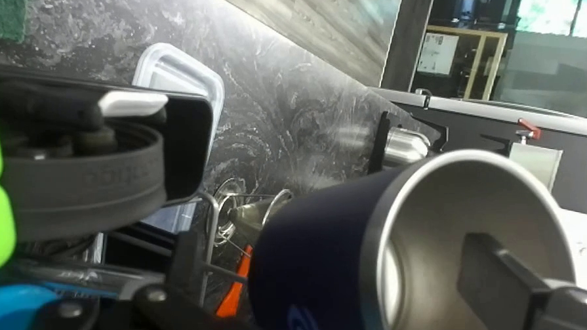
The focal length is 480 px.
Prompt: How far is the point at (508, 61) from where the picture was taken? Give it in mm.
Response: 5048 mm

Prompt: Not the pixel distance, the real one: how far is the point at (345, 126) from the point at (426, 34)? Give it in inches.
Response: 174.2 in

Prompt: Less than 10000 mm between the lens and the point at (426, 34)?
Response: yes

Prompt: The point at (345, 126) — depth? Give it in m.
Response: 1.139 m

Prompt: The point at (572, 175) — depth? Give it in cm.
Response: 297.3 cm

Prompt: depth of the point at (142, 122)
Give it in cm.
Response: 17.5 cm

